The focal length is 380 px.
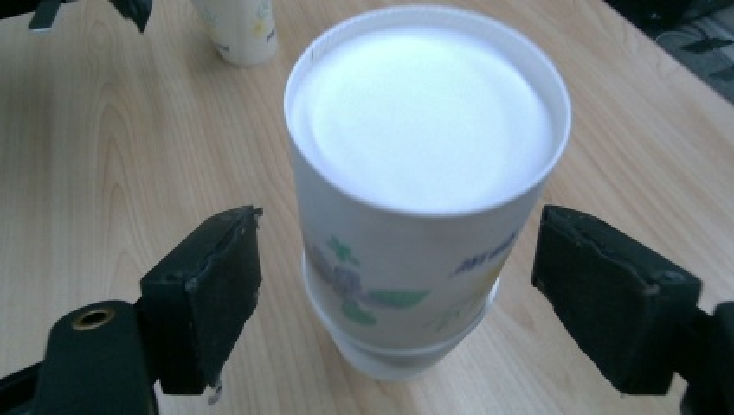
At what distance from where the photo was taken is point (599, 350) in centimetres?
7.4

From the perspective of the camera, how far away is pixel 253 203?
26.8 centimetres

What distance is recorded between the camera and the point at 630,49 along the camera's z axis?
0.337m

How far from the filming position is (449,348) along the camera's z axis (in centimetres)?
13.3

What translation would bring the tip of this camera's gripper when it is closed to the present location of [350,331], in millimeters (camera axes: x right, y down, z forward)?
(-14, 32, 5)

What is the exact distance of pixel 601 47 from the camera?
0.339 meters

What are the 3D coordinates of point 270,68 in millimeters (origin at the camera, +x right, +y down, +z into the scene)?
(-85, -124, 336)

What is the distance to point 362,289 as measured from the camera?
0.292ft

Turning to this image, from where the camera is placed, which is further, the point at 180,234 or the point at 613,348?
the point at 180,234

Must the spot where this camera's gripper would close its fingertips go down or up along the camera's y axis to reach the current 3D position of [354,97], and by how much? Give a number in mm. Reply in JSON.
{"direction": "up", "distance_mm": 29}

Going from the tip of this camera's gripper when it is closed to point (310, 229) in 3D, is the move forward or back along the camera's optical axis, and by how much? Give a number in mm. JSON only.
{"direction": "back", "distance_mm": 24}

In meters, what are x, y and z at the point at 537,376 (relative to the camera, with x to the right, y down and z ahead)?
(0.096, 0.095, 0.209)

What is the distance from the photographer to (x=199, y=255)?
71mm

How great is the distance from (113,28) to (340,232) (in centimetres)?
42.4

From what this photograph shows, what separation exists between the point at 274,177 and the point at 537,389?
8.52 inches

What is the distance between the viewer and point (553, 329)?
0.221 meters

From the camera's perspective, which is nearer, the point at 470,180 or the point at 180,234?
the point at 470,180

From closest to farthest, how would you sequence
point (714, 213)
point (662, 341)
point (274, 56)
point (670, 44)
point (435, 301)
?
point (662, 341) → point (435, 301) → point (714, 213) → point (274, 56) → point (670, 44)

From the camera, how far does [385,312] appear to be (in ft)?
0.313

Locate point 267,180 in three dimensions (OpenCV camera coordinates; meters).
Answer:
(-0.073, -0.019, 0.278)

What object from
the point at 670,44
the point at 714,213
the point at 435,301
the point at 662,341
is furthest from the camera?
the point at 670,44

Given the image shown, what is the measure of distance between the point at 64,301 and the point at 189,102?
17.4 cm

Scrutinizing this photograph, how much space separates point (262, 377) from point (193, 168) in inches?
6.40

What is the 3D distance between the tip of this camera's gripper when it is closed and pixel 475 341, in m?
0.140

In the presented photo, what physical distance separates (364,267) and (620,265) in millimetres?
48

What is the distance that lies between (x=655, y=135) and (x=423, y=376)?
0.838 ft

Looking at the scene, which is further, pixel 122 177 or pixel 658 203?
pixel 122 177
